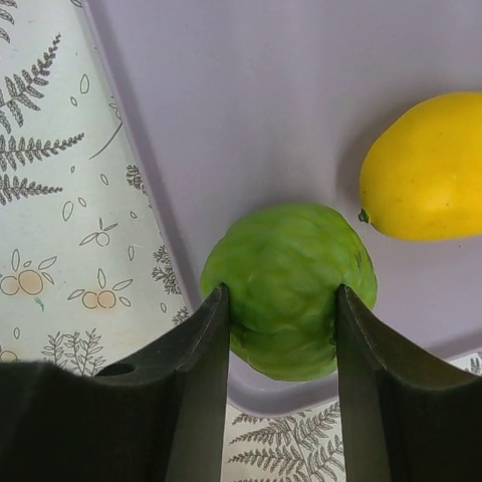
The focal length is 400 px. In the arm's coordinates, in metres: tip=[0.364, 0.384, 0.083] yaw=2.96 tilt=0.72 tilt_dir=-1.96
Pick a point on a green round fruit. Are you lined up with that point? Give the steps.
Green round fruit: at (288, 251)
Going straight down, the gripper lands at: (286, 296)
Offset right in the image ~ 0.000 m
Offset up in the image ~ 0.017 m
Image right, in the arm's axes = (cos(yaw), sin(yaw)) = (cos(2.96), sin(2.96)) = (-0.984, 0.181)
Image up, in the arm's axes = (-sin(yaw), cos(yaw)) = (-0.181, -0.984)
Move = offset right * image right + offset up * image up = 0.000 * (-0.984, 0.181) + 0.017 * (-0.181, -0.984) = (-0.003, -0.017) m
Goal = tip + move = (0.364, 0.384) + (-0.003, -0.017) = (0.361, 0.367) m
Length of the move = sqrt((-0.003)**2 + (-0.017)**2) = 0.017 m
Lined up (within 0.02 m)? 0.017 < 0.02, so yes
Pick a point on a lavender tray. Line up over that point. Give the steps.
Lavender tray: at (300, 90)
Going straight down, the gripper lands at: (286, 296)
Offset right in the image ~ 0.016 m
Offset up in the image ~ 0.085 m
Image right, in the arm's axes = (cos(yaw), sin(yaw)) = (cos(2.96), sin(2.96)) = (-0.984, 0.181)
Image up, in the arm's axes = (-sin(yaw), cos(yaw)) = (-0.181, -0.984)
Move = offset right * image right + offset up * image up = 0.016 * (-0.984, 0.181) + 0.085 * (-0.181, -0.984) = (-0.031, -0.081) m
Goal = tip + move = (0.364, 0.384) + (-0.031, -0.081) = (0.333, 0.303) m
Length of the move = sqrt((-0.031)**2 + (-0.081)**2) = 0.087 m
Lined up before the move (within 0.02 m)? 0.087 >= 0.02, so no
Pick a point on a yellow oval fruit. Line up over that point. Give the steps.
Yellow oval fruit: at (477, 162)
Going straight down, the gripper lands at: (286, 296)
Offset right in the image ~ 0.077 m
Offset up in the image ~ 0.050 m
Image right, in the arm's axes = (cos(yaw), sin(yaw)) = (cos(2.96), sin(2.96)) = (-0.984, 0.181)
Image up, in the arm's axes = (-sin(yaw), cos(yaw)) = (-0.181, -0.984)
Move = offset right * image right + offset up * image up = 0.077 * (-0.984, 0.181) + 0.050 * (-0.181, -0.984) = (-0.085, -0.035) m
Goal = tip + move = (0.364, 0.384) + (-0.085, -0.035) = (0.279, 0.349) m
Length of the move = sqrt((-0.085)**2 + (-0.035)**2) = 0.092 m
Lined up before the move (within 0.02 m)? 0.092 >= 0.02, so no
